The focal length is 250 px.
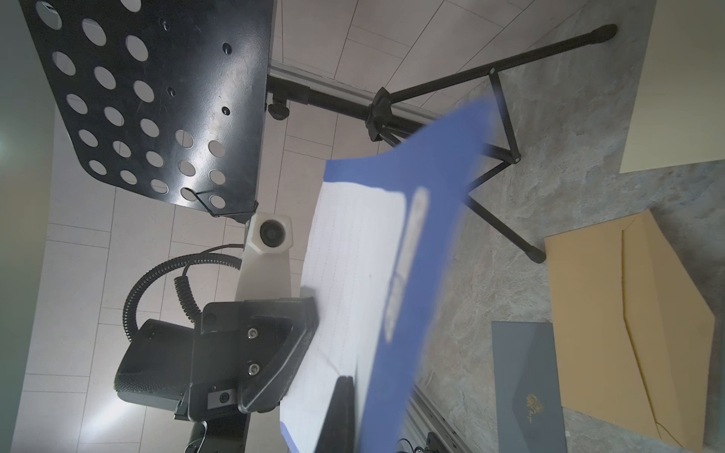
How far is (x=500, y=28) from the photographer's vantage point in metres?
0.448

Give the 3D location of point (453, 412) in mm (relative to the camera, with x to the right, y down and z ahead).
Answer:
(218, 342, 539)

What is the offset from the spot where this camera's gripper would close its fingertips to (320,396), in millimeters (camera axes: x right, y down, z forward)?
(-18, 29, 45)

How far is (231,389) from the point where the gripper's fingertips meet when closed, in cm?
14.1

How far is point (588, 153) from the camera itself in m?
0.355

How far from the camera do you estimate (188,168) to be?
382 mm

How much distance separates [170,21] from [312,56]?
0.382 metres

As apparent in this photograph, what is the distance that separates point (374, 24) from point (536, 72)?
30.7 cm

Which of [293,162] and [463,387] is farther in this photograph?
[293,162]

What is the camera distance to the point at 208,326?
0.625 feet

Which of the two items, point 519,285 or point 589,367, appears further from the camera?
point 519,285

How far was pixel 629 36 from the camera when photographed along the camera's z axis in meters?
0.327

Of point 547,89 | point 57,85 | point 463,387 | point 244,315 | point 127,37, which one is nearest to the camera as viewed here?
point 244,315

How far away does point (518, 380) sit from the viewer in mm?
407

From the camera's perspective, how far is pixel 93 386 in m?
0.625

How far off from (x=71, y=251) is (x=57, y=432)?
41.7 centimetres

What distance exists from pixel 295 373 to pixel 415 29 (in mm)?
575

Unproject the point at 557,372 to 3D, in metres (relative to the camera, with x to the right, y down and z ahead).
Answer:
(0.289, 0.172, 0.353)

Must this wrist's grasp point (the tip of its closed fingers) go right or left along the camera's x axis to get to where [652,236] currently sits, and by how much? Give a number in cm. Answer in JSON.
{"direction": "right", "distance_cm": 33.3}

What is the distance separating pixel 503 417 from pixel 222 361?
18.18 inches

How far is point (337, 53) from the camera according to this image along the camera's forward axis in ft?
1.893

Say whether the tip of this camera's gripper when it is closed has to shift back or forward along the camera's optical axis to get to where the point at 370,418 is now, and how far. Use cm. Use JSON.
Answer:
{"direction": "back", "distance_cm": 2.5}

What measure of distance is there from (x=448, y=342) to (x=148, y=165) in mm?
654

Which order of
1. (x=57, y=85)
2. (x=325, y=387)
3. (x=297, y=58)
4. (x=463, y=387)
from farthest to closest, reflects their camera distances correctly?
(x=297, y=58)
(x=463, y=387)
(x=57, y=85)
(x=325, y=387)

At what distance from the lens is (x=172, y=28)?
0.928 ft

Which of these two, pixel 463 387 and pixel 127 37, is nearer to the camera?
pixel 127 37

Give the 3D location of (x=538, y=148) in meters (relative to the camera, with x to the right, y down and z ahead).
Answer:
(0.317, -0.145, 0.428)
